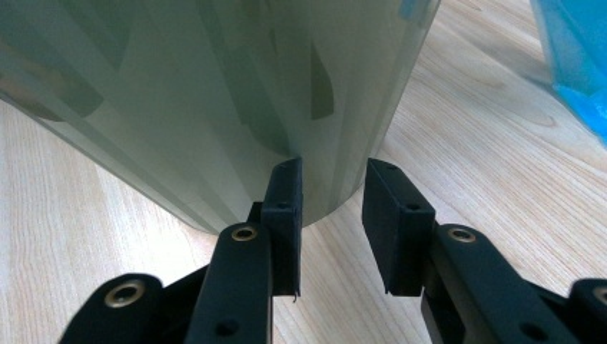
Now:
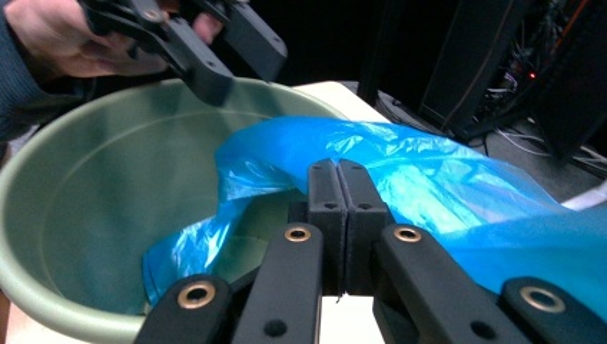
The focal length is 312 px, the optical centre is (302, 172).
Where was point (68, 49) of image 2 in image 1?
out of view
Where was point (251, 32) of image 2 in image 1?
out of view
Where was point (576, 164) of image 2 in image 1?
out of view
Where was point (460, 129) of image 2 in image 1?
out of view
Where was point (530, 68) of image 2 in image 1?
out of view
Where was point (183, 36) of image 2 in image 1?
out of view
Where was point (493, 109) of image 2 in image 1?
out of view
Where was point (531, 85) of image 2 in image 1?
out of view
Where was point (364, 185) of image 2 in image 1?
on the gripper
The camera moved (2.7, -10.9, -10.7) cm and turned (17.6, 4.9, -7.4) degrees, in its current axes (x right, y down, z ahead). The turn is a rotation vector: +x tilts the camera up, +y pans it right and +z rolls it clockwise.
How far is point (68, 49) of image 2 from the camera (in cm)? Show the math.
Match in image 1: out of view, so can't triangulate
Depth: about 20.5 cm
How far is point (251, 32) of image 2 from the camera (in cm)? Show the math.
Match in image 1: out of view, so can't triangulate
Depth: about 19.1 cm
